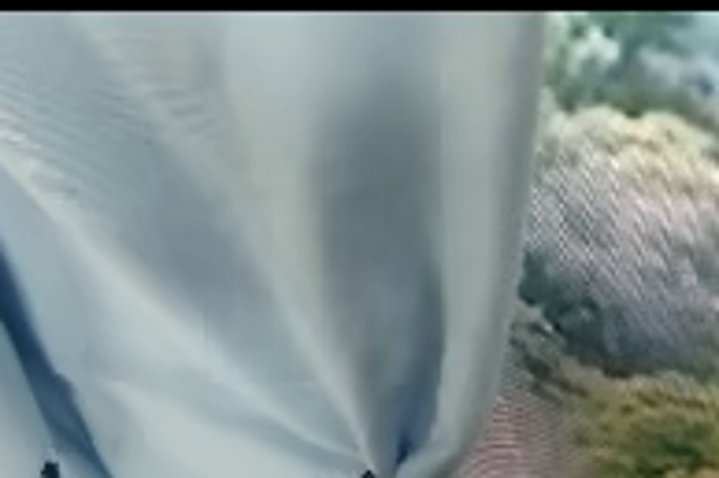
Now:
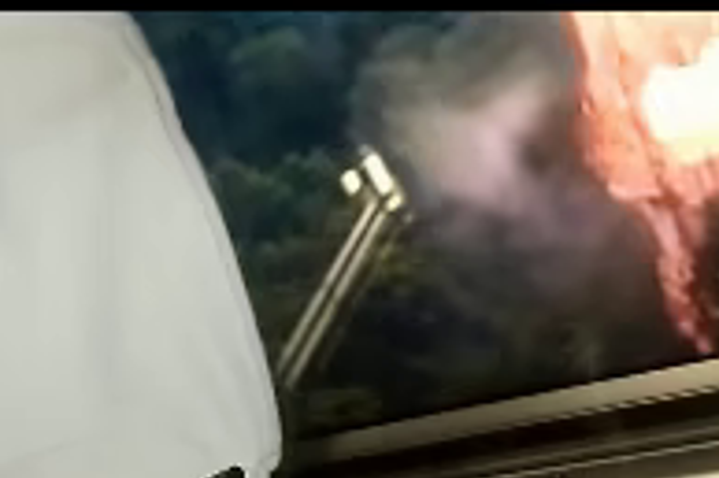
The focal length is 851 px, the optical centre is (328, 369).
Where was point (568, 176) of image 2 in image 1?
out of view
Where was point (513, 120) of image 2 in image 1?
out of view
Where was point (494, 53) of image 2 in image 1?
out of view
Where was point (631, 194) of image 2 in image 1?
out of view
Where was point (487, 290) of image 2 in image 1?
out of view
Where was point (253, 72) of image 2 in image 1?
out of view
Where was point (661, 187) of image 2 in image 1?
out of view
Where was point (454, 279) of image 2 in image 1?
out of view
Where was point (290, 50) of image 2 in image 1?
out of view
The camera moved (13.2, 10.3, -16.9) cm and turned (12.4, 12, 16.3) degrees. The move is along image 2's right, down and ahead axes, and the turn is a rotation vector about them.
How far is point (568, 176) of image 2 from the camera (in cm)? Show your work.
In image 1: out of view, so can't triangulate
Depth by eye ≈ 28.8 cm
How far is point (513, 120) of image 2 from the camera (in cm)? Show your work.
In image 1: out of view, so can't triangulate
Depth by eye ≈ 28.2 cm
